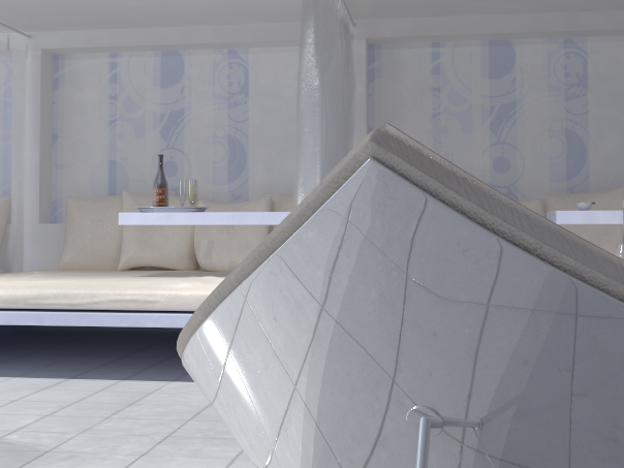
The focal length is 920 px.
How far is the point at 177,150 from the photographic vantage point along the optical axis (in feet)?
20.3

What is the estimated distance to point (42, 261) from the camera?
6113 mm

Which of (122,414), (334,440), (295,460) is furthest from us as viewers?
(122,414)

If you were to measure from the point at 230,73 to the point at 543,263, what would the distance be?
548 cm

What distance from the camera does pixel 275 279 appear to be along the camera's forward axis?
3.11ft

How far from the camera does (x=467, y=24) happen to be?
18.7 ft

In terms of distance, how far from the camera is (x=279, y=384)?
3.42 ft

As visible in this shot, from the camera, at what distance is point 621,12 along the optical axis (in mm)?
5581

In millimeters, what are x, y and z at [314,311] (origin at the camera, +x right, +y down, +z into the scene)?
(3, 79, 944)

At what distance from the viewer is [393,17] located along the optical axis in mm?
5730

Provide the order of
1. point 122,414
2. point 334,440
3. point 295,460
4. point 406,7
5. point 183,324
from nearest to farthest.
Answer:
1. point 334,440
2. point 295,460
3. point 122,414
4. point 183,324
5. point 406,7

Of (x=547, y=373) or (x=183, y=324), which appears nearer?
(x=547, y=373)

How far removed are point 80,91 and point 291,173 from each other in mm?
1599

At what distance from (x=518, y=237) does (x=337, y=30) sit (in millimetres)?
3873

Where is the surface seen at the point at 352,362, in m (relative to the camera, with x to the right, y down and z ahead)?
(0.04, 0.13, 0.95)

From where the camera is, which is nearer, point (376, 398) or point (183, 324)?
point (376, 398)

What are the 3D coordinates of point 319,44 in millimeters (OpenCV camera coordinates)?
(34, -818, 3928)

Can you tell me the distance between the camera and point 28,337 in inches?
222

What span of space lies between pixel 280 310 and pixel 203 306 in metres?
0.13

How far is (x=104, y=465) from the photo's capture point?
2596 mm

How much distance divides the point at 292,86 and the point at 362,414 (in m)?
5.22

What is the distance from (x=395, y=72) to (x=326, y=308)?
5.20m

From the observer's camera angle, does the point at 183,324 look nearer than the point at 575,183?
Yes
